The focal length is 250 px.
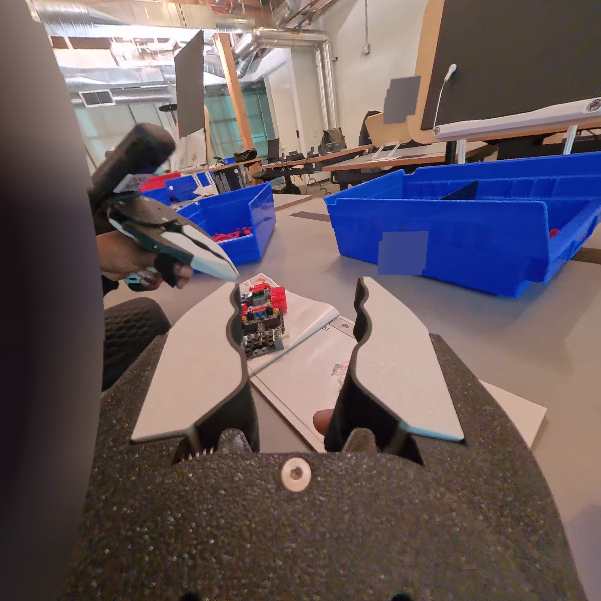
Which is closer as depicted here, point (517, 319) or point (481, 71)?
point (517, 319)

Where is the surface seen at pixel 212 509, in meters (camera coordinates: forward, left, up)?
(0.045, 0.016, -0.037)

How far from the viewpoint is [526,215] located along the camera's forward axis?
0.710ft

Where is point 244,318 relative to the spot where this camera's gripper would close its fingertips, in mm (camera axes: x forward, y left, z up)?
(168, 68, -32)

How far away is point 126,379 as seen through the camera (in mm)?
74

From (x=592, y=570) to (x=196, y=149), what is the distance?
136.1cm

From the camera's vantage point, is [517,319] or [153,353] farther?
[517,319]

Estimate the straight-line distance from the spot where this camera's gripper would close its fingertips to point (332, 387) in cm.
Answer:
11.4

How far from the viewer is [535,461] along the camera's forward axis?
0.180ft

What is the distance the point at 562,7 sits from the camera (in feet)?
1.015

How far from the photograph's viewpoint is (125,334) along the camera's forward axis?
1.039ft

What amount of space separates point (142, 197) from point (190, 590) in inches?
14.18

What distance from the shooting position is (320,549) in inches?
1.60

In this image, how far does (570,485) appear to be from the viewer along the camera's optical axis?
137mm

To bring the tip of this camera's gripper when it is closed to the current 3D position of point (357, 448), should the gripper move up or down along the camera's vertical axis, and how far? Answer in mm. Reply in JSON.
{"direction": "down", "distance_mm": 43}

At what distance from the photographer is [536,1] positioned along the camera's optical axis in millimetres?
324

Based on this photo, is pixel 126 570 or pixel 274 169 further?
pixel 274 169

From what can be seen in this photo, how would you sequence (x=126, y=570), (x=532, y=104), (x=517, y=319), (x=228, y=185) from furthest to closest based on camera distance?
1. (x=228, y=185)
2. (x=532, y=104)
3. (x=517, y=319)
4. (x=126, y=570)

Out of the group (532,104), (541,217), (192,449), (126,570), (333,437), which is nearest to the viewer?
(126,570)

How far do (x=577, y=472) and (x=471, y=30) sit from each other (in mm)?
570

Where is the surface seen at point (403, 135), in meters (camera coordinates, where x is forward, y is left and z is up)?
(1.781, -0.724, 1.168)

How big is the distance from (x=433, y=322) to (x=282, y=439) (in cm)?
18.9

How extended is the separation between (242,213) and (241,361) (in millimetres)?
685

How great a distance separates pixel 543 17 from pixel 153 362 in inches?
22.66

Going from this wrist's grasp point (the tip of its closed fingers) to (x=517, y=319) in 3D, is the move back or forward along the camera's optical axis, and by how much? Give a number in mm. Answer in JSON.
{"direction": "forward", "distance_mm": 104}

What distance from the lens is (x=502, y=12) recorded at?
1.151ft

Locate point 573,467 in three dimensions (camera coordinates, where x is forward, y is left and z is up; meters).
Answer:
(0.143, -0.155, -0.095)
